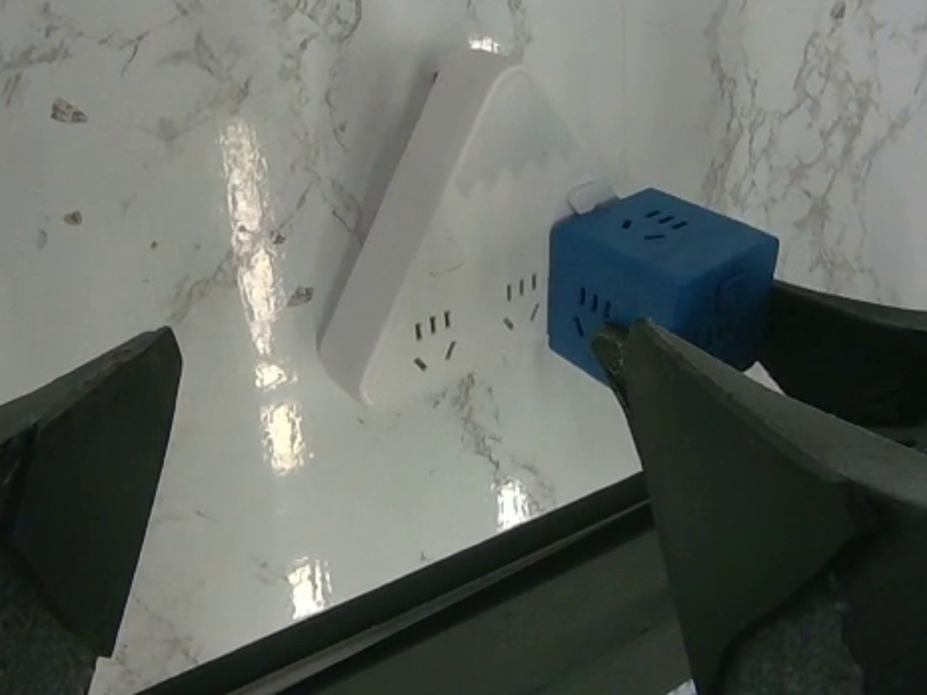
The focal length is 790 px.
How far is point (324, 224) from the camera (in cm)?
29.7
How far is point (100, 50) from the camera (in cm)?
24.8
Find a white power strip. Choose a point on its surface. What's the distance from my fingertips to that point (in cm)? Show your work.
Where the fingertips would meet: at (398, 346), depth: about 14.9 cm
White power strip: at (446, 286), depth: about 28.9 cm
Ahead = object depth - fingertip depth = 28.9 - 14.9 = 14.0 cm
Right of the fingertips: about 1.6 cm
Down from the fingertips: about -0.5 cm
Total distance = sqrt(ahead^2 + right^2 + down^2) = sqrt(14.0^2 + 1.6^2 + (-0.5)^2) = 14.1 cm
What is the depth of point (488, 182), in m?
0.284
